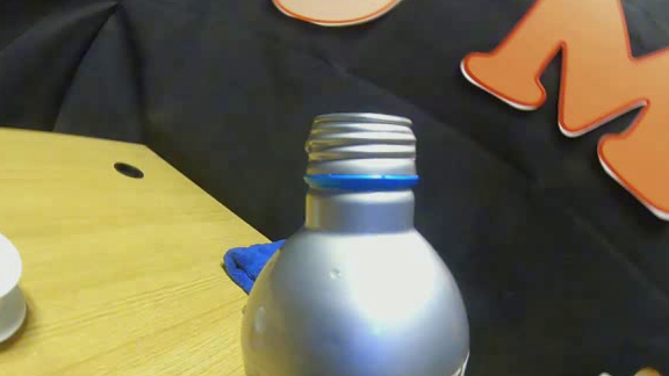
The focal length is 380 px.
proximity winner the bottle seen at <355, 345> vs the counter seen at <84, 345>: The bottle.
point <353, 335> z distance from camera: 0.07 m.
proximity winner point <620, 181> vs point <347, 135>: Point <347, 135>.
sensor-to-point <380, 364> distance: 0.07 m.
